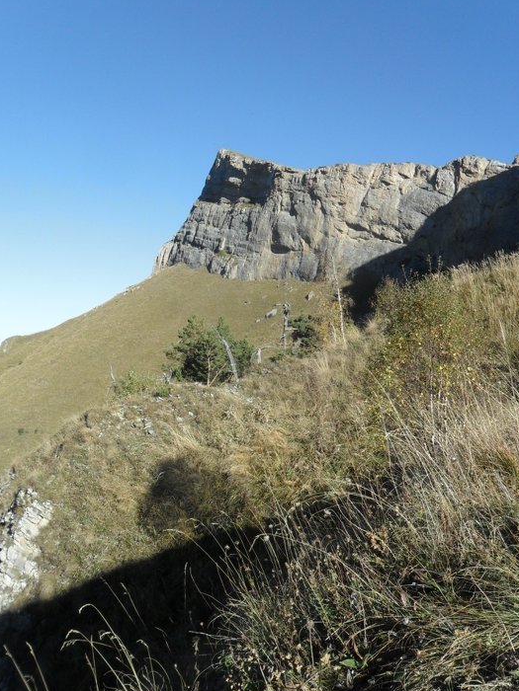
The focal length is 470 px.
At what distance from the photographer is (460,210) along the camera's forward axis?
6750cm

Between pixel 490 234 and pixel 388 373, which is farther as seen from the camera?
pixel 490 234

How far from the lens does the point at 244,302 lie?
74.8 m

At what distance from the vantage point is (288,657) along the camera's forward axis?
2.02 metres

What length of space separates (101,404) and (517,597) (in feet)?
39.0

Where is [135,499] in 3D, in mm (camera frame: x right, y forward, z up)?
(-1933, 7324, -2403)

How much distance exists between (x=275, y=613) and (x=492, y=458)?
1424 mm

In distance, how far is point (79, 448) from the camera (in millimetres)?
9795

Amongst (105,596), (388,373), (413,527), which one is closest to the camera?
(413,527)

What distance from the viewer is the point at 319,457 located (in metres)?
4.86

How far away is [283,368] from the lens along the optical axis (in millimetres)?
11651

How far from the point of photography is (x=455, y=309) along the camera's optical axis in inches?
215

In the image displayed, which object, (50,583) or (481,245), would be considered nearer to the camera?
(50,583)

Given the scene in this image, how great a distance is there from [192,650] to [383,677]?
2.02 metres

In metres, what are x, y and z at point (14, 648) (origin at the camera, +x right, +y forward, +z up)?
(-3.29, 6.32, -4.07)

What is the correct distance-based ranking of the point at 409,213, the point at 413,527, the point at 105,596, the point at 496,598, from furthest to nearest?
the point at 409,213
the point at 105,596
the point at 413,527
the point at 496,598

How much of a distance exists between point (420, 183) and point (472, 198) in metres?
12.0

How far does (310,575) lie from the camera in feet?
7.67

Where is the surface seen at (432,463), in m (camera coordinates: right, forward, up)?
(0.94, 2.55, -0.64)

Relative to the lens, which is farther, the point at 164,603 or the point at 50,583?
the point at 50,583

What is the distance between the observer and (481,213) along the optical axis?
64019 mm

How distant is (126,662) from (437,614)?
10.5 ft

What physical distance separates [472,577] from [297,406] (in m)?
6.06
